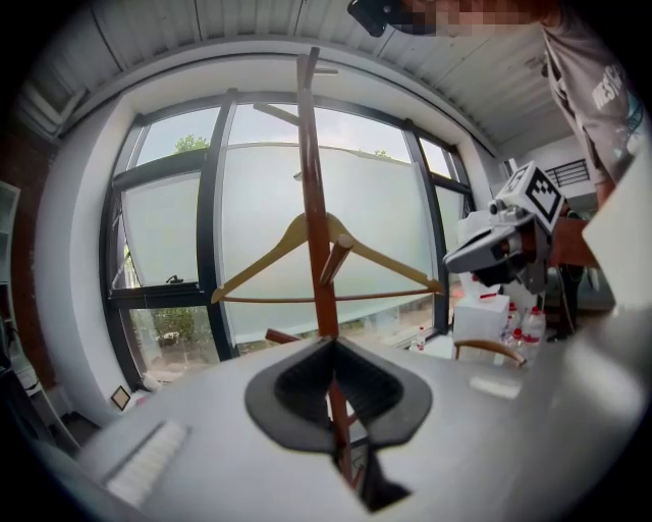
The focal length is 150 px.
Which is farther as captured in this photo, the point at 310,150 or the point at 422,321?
the point at 422,321

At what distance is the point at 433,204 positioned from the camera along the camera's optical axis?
1.170 metres

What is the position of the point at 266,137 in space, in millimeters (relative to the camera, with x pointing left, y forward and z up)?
(455, 893, 894)

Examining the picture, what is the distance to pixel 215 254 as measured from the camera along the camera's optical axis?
27.56 inches

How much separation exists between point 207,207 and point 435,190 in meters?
1.761

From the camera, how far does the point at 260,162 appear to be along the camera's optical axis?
86.4cm

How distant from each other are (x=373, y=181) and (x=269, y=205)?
30.94 inches

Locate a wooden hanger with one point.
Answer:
(262, 262)

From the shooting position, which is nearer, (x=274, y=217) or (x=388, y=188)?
(x=274, y=217)

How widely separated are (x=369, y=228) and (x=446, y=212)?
1.062 m

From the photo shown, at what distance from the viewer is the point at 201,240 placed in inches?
26.19

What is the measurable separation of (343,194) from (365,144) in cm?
58.3

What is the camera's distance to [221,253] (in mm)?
781

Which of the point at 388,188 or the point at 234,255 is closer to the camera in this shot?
the point at 234,255

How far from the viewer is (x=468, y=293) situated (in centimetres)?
70.5

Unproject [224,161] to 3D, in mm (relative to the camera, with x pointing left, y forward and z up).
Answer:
(688, 793, 649)

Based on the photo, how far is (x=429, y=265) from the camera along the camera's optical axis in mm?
1232

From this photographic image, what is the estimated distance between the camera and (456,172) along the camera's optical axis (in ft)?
5.029
